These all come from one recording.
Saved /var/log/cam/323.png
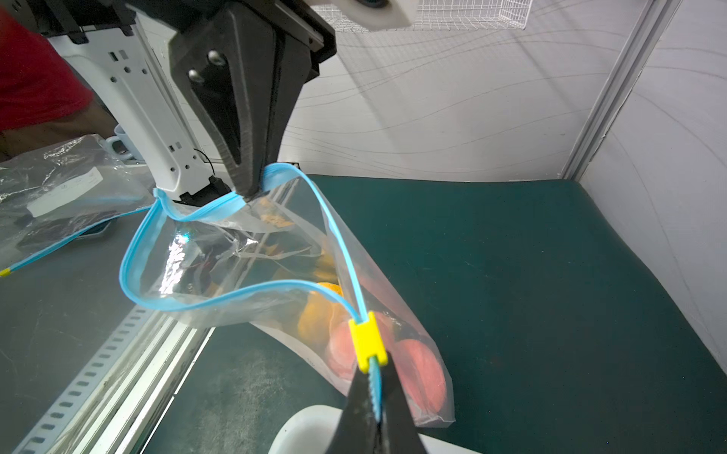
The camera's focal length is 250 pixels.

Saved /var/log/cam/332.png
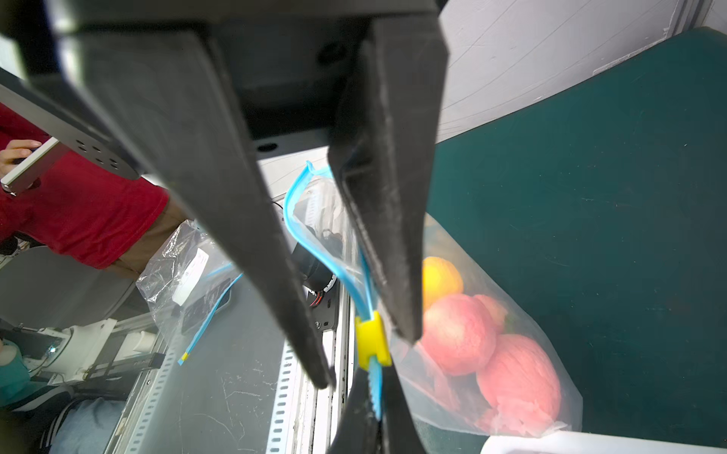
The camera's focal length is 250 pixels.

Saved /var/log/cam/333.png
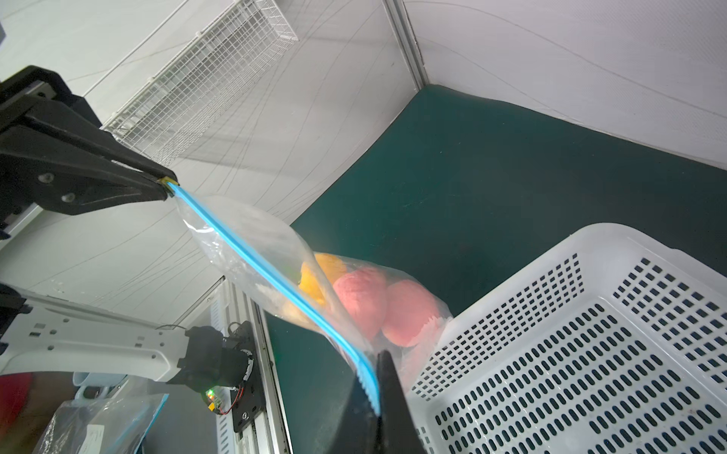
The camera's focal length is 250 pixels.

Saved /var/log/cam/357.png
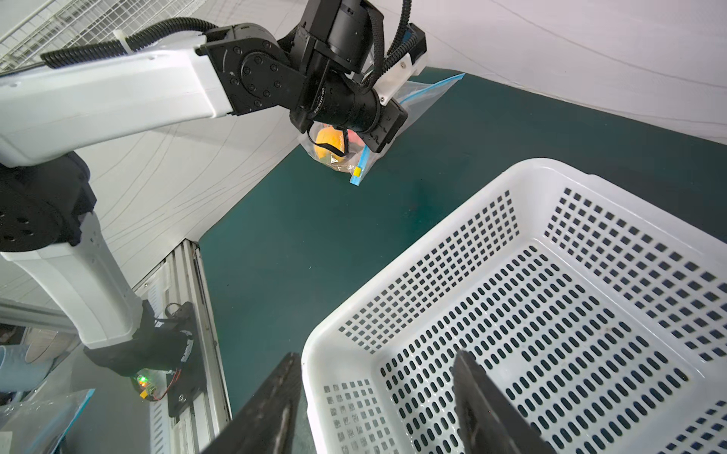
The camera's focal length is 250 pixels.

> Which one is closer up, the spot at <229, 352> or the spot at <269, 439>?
spot at <269, 439>
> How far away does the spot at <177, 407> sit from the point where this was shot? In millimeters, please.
435
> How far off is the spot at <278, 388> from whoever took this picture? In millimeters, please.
75
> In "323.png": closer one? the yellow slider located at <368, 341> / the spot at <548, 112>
yellow slider located at <368, 341>
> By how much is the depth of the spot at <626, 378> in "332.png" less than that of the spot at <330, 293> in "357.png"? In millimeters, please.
155
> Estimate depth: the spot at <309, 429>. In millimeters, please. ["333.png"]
419
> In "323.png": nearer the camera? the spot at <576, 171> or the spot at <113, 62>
spot at <113, 62>
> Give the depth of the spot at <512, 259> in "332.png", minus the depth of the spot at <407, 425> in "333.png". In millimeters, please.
335
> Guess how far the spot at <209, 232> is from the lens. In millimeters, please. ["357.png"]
676
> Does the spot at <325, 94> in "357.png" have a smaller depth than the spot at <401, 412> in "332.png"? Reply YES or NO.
NO.
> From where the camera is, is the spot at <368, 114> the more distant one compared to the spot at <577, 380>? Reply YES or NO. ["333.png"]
YES.
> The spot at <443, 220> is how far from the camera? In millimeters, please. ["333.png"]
502
